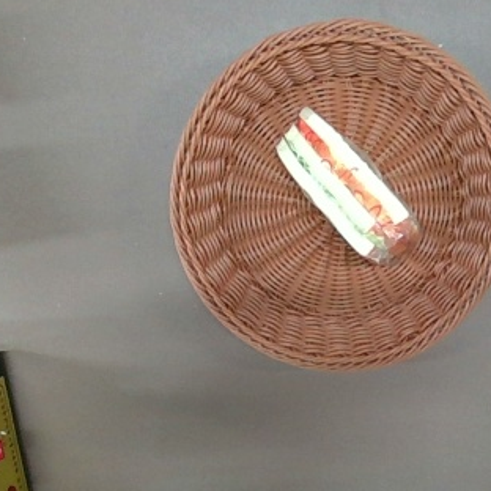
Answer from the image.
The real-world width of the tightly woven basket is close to 12 inches.
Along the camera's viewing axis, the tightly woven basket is 23 inches out.
